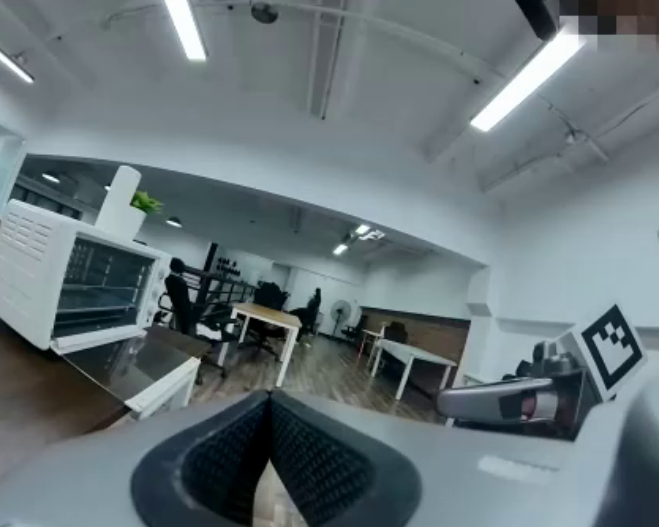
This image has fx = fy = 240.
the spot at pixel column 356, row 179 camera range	297.6 centimeters.
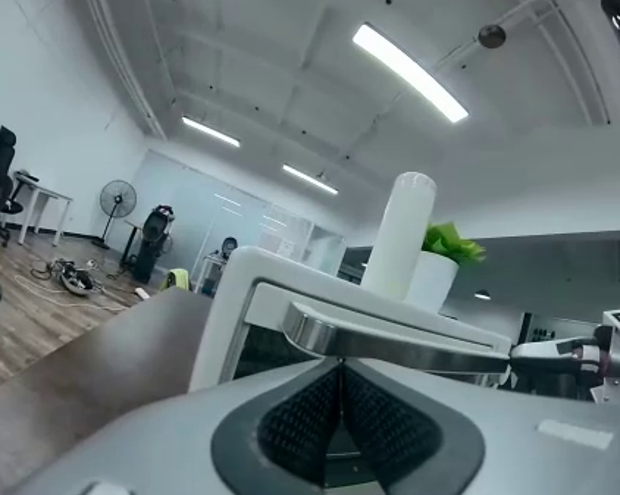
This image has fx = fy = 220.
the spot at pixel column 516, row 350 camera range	18.2 centimeters.
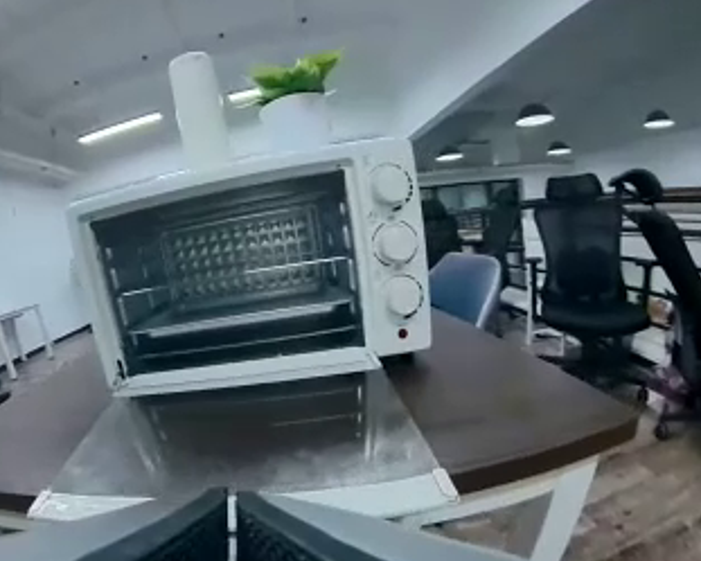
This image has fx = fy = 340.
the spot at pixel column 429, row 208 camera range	291.8 centimeters.
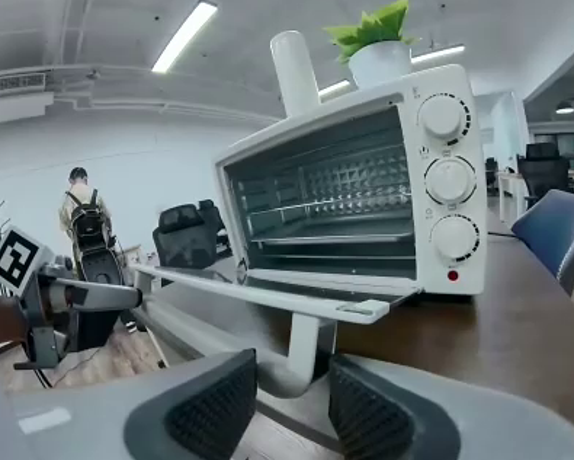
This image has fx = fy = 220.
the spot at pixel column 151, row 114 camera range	317.4 centimeters.
